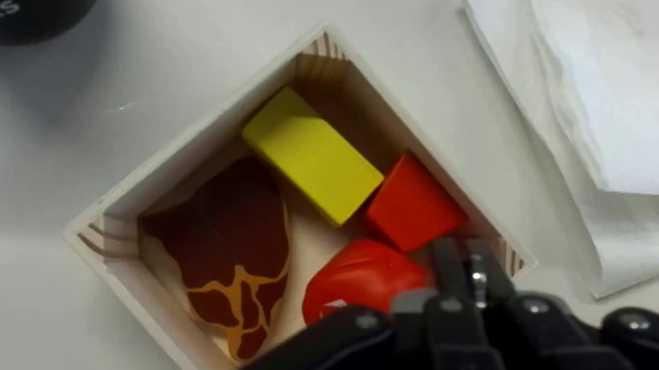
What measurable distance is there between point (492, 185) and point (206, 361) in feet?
0.529

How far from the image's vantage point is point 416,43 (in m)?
0.305

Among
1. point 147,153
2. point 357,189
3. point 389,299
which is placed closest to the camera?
point 389,299

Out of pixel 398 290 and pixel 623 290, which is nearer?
pixel 398 290

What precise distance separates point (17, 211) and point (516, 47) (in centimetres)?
25.1

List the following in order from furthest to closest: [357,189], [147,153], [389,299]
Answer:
[147,153], [357,189], [389,299]

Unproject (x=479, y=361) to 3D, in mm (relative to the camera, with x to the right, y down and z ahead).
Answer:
(25, 30, 99)

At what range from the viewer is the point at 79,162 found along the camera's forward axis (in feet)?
0.946

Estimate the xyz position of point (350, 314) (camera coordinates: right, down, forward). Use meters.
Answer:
(0.004, 0.026, 0.119)

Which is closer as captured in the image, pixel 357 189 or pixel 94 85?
pixel 357 189

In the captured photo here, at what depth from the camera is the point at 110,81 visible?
0.293 m

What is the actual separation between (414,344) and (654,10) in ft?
0.861

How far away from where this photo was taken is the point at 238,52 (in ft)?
0.979

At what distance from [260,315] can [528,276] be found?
13.4cm

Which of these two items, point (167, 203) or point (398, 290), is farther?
point (167, 203)

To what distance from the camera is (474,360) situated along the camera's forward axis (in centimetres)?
9.9

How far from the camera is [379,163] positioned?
0.290 meters

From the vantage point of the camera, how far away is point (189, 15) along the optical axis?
11.75 inches

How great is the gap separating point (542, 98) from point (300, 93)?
0.117 metres

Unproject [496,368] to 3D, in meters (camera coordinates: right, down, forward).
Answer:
(0.028, 0.030, 0.097)

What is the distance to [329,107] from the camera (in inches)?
11.37

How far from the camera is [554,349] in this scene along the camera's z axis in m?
0.104

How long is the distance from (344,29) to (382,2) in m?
0.025
